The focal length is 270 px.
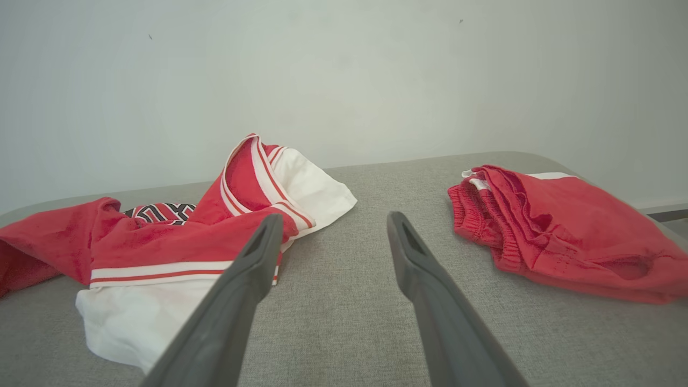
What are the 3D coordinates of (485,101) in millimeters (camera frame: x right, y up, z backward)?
(297, 237, -544)

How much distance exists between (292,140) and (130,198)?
12.51 inches

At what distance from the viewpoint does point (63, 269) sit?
241 millimetres

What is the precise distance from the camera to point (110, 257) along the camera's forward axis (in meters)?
0.23

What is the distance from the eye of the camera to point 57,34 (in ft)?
1.56

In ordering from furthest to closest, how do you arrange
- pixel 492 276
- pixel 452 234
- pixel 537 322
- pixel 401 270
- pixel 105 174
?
pixel 105 174 > pixel 452 234 > pixel 492 276 > pixel 537 322 > pixel 401 270

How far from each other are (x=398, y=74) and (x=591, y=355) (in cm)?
52.0

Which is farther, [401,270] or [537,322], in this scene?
[537,322]

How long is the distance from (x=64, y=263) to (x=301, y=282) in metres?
0.23

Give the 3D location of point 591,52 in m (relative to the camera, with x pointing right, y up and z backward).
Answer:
(0.498, 0.325, -0.500)

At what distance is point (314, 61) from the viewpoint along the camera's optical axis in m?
0.51

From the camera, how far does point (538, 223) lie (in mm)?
207

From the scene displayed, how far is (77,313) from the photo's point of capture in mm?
223

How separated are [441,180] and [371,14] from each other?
1.154 feet

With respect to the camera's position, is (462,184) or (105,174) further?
(105,174)

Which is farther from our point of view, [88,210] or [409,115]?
[409,115]

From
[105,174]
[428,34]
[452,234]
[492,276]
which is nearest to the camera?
[492,276]

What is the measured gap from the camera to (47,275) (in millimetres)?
256

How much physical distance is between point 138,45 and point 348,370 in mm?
671

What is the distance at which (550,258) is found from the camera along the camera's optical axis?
185 mm

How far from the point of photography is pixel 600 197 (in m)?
0.26

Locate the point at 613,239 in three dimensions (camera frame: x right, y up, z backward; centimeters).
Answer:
(21.4, -2.0, -20.0)

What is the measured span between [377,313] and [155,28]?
63.8 cm
